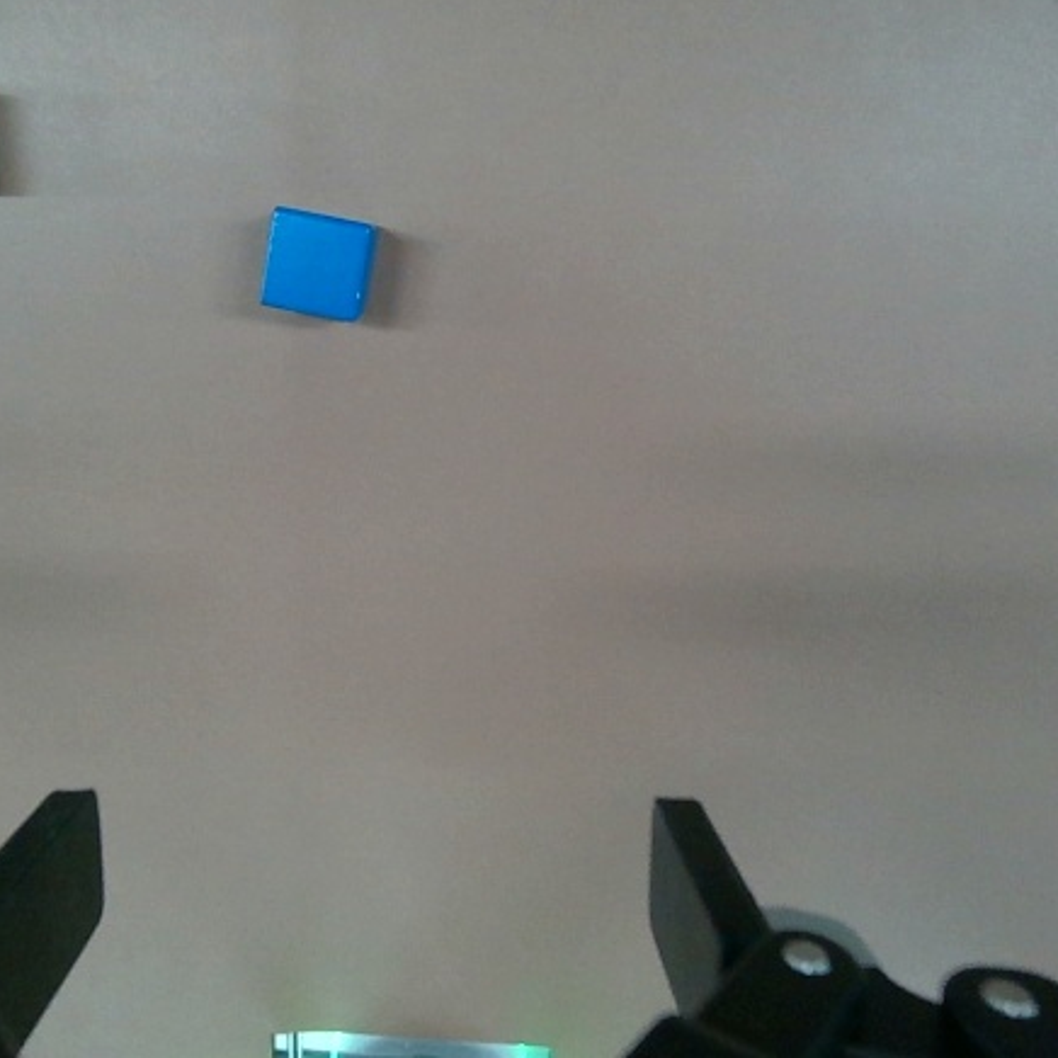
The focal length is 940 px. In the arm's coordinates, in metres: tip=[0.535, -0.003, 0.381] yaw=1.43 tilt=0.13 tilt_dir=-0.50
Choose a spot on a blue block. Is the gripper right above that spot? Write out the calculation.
Blue block: pixel (321, 258)
Going straight down, the gripper lands at: (452, 427)
Offset right in the image ≈ -0.062 m
Offset up in the image ≈ 0.095 m
Image right, in the arm's axes = (cos(yaw), sin(yaw)) = (cos(1.43), sin(1.43)) = (0.140, 0.990)
Image up, in the arm's axes = (-sin(yaw), cos(yaw)) = (-0.990, 0.140)
Move = offset right × image right + offset up × image up = -0.062 × (0.140, 0.990) + 0.095 × (-0.990, 0.140) = (-0.103, -0.048) m
New position = tip + move = (0.535, -0.003) + (-0.103, -0.048) = (0.432, -0.051) m
Distance to move = √((-0.103)² + (-0.048)²) = 0.114 m
Lined up (within 0.02 m)? 0.114 ≥ 0.02, so no
